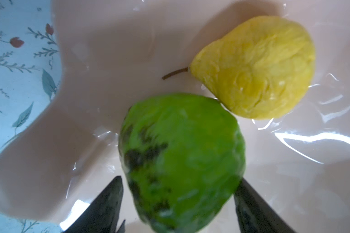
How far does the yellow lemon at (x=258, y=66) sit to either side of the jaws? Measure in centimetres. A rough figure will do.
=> 4 centimetres to the right, more or less.
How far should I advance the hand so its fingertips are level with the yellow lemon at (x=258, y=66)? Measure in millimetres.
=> 17 millimetres in the pointing direction.
